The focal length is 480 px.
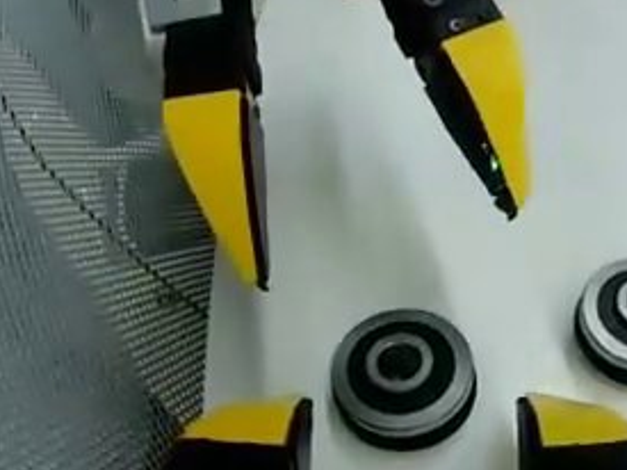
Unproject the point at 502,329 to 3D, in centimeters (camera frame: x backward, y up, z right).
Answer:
(-15.3, -3.3, 6.3)

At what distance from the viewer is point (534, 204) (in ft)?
0.620

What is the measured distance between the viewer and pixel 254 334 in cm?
18.0

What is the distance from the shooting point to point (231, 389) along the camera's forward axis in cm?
16.6

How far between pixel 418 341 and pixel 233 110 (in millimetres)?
83

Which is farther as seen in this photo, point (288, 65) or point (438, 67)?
point (288, 65)

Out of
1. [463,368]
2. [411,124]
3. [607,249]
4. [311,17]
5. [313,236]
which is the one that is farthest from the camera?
[311,17]

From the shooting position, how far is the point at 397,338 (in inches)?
5.55

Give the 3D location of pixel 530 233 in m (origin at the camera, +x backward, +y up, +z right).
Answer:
(-0.178, -0.001, 0.085)

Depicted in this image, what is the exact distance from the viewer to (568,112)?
0.227 m

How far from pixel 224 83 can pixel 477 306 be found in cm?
11.3

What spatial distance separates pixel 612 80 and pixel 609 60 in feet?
0.098

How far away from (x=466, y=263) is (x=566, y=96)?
13.5cm

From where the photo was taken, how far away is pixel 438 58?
0.114 metres

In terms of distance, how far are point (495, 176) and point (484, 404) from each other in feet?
0.238

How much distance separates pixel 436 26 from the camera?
0.110m

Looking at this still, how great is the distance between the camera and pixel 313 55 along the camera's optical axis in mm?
348

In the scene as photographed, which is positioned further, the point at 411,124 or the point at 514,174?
the point at 411,124

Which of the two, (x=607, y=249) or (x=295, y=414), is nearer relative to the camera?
(x=295, y=414)

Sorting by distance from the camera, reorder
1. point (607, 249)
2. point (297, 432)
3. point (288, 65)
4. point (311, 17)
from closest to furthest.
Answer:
point (297, 432)
point (607, 249)
point (288, 65)
point (311, 17)

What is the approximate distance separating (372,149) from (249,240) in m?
0.145

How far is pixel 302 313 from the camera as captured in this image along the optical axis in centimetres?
18.2

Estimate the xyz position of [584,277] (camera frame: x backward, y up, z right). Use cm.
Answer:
(-15.6, -1.8, 9.8)
